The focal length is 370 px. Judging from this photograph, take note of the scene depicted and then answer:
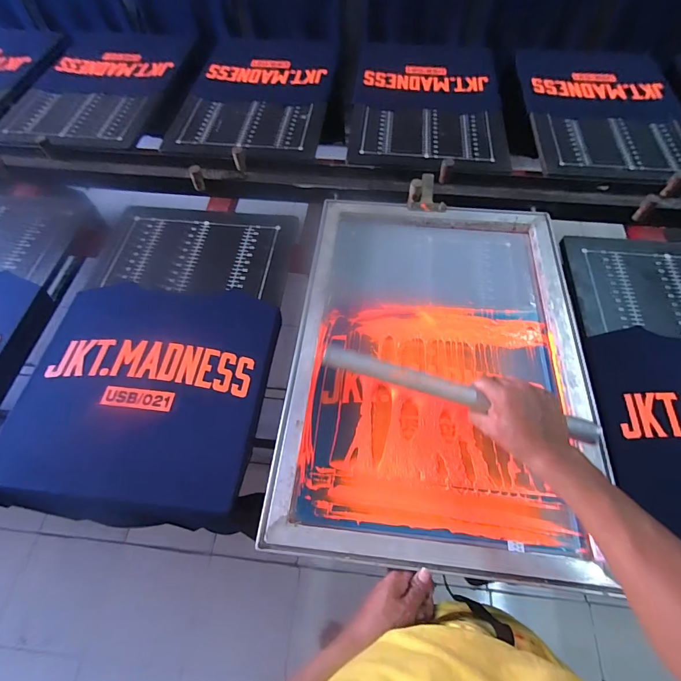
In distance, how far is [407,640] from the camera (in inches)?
14.22

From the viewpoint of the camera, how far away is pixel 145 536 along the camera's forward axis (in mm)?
1199

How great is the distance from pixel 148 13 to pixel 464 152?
1535mm

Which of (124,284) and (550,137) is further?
(550,137)

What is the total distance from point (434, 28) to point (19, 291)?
1612mm

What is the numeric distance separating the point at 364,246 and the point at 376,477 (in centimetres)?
44.7

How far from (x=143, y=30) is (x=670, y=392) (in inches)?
84.19

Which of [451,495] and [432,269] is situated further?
[432,269]

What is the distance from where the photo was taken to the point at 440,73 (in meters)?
1.053

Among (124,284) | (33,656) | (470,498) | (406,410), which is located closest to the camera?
(470,498)

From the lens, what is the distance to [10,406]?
600 millimetres

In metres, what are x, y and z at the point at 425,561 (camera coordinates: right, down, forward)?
(0.103, 0.270, 0.453)

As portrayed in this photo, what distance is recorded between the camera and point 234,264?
743 millimetres

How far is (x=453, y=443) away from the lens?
1.825 ft

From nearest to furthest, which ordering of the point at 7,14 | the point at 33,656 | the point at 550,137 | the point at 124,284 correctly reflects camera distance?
the point at 124,284 → the point at 550,137 → the point at 33,656 → the point at 7,14

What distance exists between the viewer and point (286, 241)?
0.776 m

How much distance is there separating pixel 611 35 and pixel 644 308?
1254mm

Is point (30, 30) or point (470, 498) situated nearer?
point (470, 498)

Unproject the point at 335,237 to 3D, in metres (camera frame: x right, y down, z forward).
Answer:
(-0.011, -0.208, 0.753)

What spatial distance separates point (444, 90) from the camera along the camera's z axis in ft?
3.376

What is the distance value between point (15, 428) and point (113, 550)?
951 millimetres

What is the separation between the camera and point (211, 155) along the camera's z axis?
3.003 feet

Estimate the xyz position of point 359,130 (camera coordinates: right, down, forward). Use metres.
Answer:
(0.049, -0.530, 0.939)
